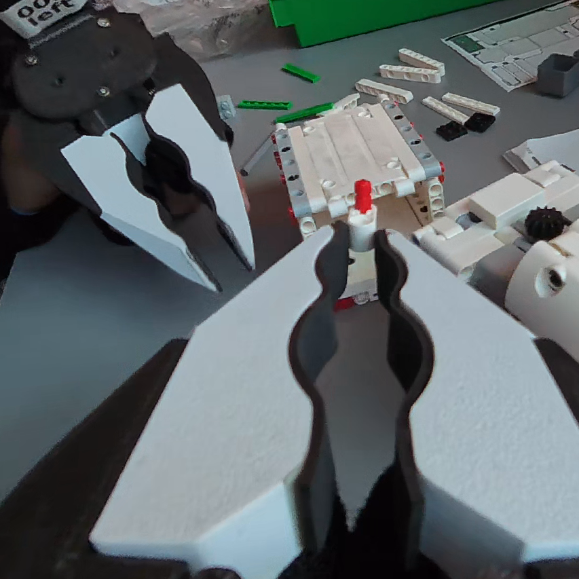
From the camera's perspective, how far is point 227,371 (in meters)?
0.091

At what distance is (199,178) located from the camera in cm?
26.8

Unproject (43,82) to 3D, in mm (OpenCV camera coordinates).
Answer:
(-116, -101, 288)

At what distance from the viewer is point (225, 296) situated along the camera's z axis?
1.049ft

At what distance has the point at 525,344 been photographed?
89mm

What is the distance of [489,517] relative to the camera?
0.207ft

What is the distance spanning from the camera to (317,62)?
50.8 cm

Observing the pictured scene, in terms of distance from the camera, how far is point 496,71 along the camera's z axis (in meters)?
0.417

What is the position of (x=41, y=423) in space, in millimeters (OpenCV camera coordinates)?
(-118, 66, 291)

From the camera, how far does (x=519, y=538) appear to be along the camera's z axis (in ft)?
0.198

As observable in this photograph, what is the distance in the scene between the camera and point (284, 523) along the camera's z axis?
0.070 m
